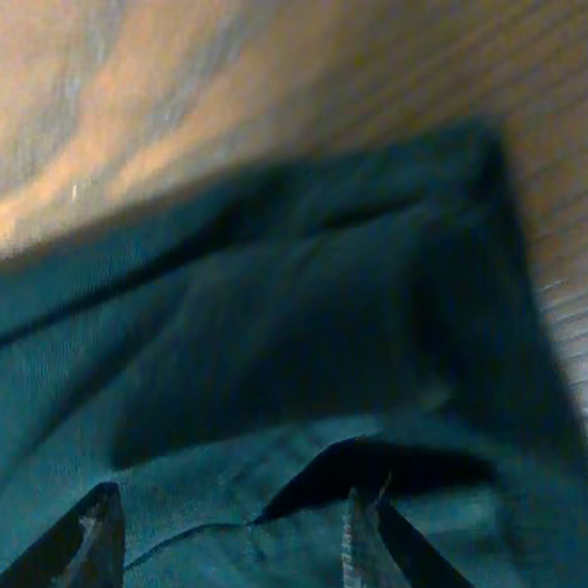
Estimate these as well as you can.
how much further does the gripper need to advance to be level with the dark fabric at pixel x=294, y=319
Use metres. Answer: Looking down the gripper's axis, the fingertips are behind the dark fabric at pixel x=294, y=319 by 0.04 metres.
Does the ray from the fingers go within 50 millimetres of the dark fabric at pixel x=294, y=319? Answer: Yes.
